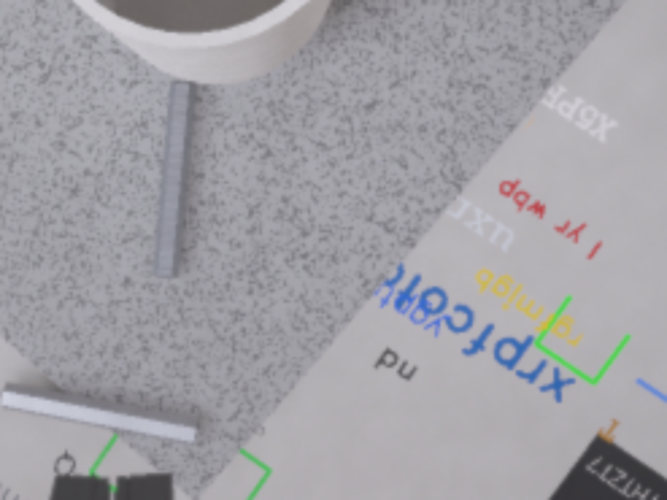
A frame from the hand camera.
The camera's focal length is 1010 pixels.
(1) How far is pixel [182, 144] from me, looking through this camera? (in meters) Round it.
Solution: 0.31
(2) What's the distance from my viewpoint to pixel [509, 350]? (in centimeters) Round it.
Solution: 32
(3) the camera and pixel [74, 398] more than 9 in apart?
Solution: yes
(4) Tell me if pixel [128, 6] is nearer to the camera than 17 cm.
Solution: no
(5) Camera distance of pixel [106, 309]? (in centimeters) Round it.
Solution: 32
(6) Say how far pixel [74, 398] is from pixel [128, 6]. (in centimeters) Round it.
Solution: 12
